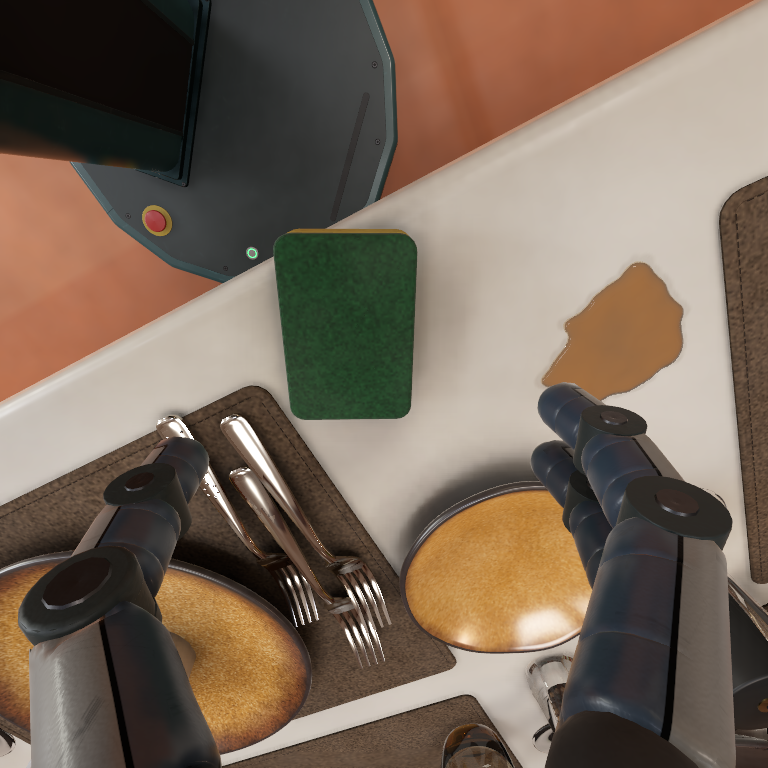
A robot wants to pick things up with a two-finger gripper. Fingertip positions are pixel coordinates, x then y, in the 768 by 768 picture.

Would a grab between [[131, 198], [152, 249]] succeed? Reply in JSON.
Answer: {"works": false, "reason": "slips"}

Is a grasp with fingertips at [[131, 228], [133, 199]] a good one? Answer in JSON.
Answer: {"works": false, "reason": "misses"}

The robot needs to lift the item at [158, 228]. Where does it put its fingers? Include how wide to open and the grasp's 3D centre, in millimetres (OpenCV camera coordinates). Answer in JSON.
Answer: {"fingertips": [[150, 202], [162, 238]], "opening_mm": 55, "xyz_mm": [-377, -271, 656]}

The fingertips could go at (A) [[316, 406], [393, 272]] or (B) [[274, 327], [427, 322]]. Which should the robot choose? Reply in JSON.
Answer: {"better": "B", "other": "finger_hits_object"}

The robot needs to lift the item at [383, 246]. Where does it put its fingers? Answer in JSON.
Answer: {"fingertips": [[271, 322], [430, 320]]}

